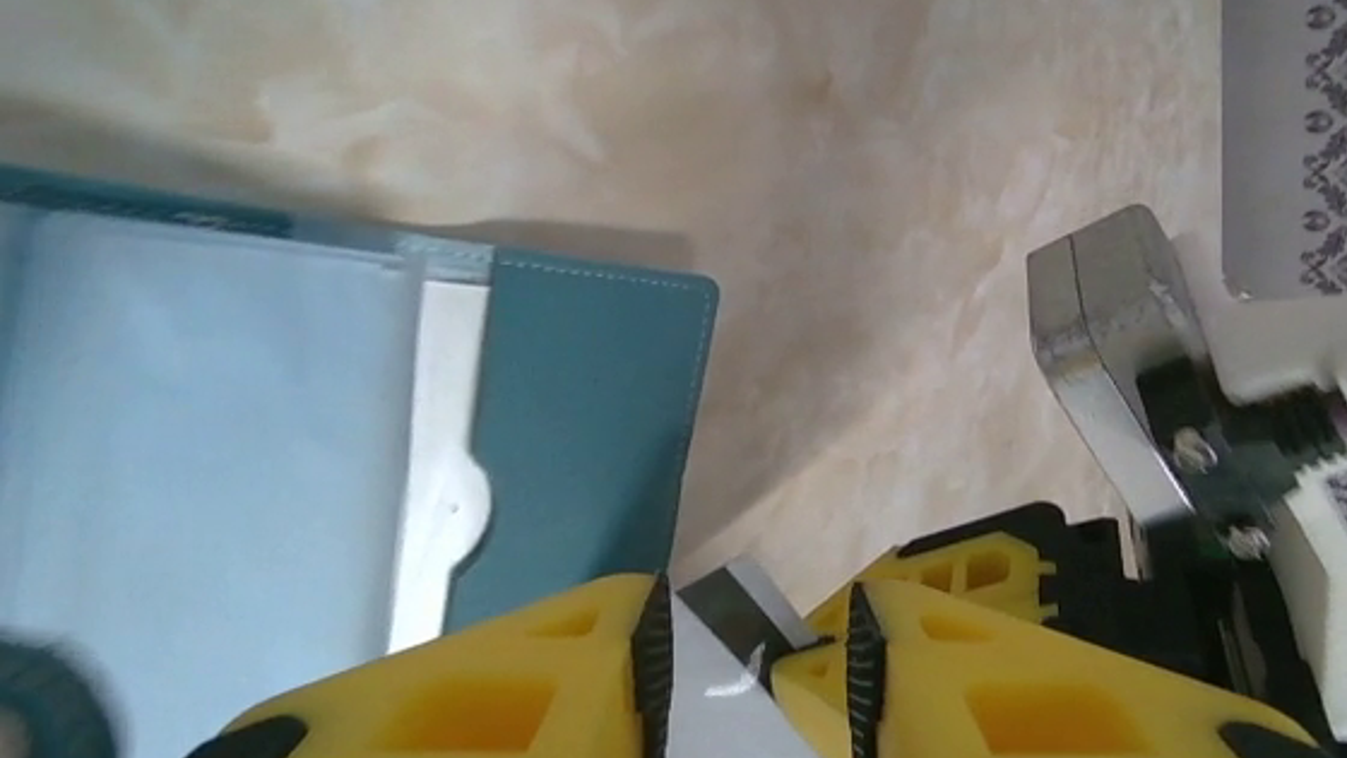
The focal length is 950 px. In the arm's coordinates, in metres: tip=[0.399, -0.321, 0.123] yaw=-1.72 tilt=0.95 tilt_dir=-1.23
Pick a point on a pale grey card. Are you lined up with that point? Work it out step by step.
Pale grey card: pixel (742, 751)
Where the gripper would land, going straight down: (284, 453)
Gap right in the image ~ 0.093 m
Gap up in the image ~ -0.085 m
Image right, in the arm's axes = (cos(yaw), sin(yaw)) = (cos(-1.72), sin(-1.72)) = (-0.149, -0.989)
Image up, in the arm's axes = (-sin(yaw), cos(yaw)) = (0.989, -0.149)
Move = gap right * image right + gap up * image up = 0.093 * (-0.149, -0.989) + (-0.085) * (0.989, -0.149) = (-0.098, -0.079) m
Goal = tip + move = (0.399, -0.321) + (-0.098, -0.079) = (0.301, -0.400) m
Distance to move = sqrt((-0.098)**2 + (-0.079)**2) = 0.126 m
Lined up (within 0.02 m)? 0.126 >= 0.02, so no
